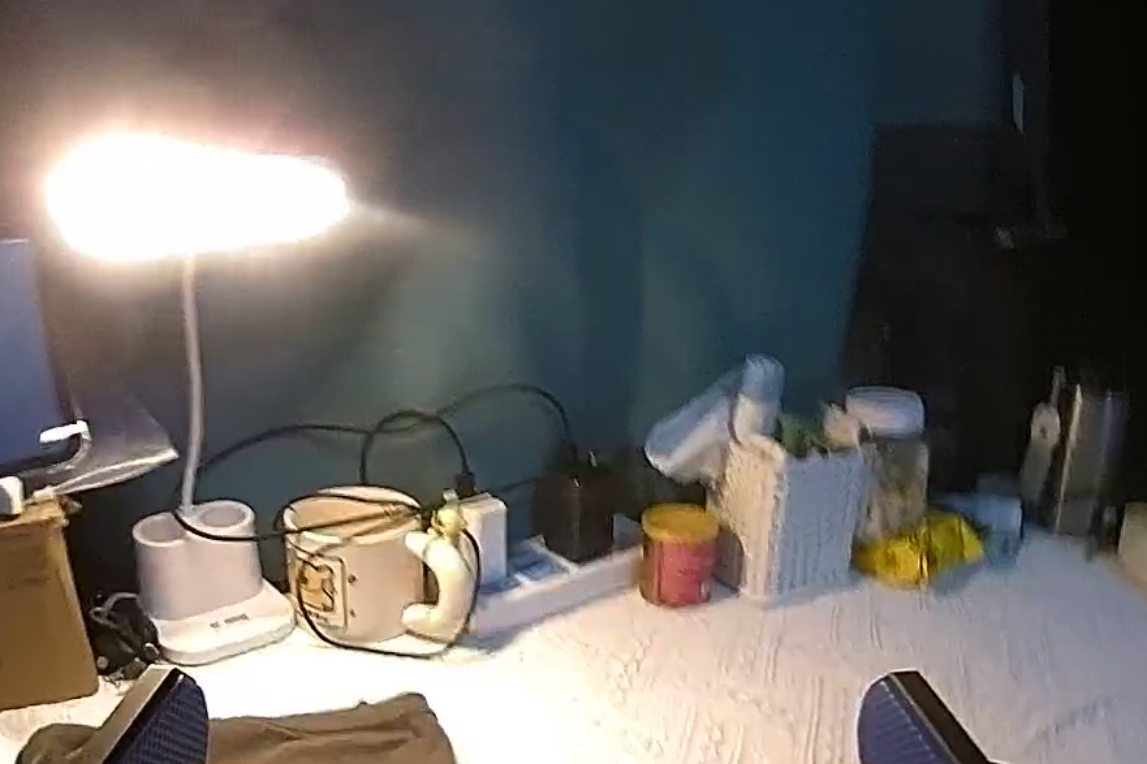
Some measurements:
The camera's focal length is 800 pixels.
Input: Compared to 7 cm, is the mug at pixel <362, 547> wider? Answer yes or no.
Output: yes
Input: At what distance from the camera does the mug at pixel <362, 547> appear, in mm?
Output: 496 mm
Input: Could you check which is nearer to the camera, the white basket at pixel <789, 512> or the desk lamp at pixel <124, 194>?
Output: the desk lamp
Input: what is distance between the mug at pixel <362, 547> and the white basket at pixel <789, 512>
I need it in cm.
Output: 29.5 cm
